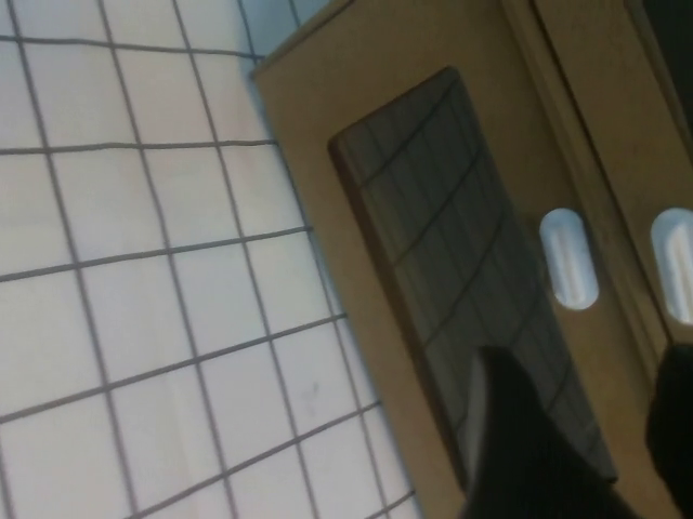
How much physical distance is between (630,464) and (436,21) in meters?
0.188

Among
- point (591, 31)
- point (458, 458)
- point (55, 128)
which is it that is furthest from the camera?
point (458, 458)

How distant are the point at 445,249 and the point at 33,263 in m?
0.166

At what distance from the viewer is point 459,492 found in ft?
1.017

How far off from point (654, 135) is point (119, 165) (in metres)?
0.206

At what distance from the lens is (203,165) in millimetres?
305

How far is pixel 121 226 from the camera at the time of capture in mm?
271

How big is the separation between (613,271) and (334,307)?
5.39 inches

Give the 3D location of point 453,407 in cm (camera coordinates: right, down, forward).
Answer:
(5.4, 6.6, 30.5)

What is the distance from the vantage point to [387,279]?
311mm

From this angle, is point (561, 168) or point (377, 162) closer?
point (561, 168)

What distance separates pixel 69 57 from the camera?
0.278 metres

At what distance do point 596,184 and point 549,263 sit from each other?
36 millimetres

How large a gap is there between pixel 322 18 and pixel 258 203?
0.295ft

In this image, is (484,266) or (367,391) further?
(367,391)

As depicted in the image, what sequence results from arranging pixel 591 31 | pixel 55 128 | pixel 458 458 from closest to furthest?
pixel 591 31 → pixel 55 128 → pixel 458 458

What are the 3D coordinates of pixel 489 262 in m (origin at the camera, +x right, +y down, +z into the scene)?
(0.064, -0.002, 0.275)

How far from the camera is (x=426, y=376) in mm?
311

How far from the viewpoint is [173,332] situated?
27.2cm

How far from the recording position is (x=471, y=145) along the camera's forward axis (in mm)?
267

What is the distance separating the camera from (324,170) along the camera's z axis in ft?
1.040

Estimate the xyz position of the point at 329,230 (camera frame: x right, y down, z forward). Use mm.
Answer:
(-4, -18, 324)
